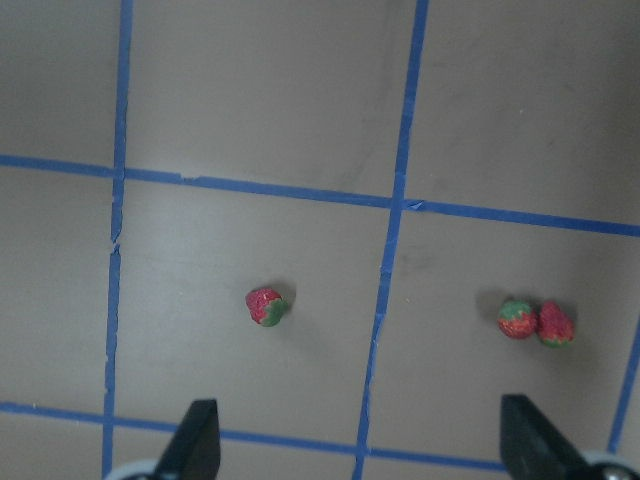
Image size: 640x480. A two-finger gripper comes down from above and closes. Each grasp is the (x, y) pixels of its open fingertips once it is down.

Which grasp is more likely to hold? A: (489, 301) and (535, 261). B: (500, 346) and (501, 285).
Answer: B

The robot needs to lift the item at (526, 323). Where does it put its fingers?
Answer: [[490, 336], [532, 294]]

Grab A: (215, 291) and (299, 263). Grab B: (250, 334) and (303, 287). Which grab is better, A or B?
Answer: B

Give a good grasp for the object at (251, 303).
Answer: [[237, 289], [295, 313]]

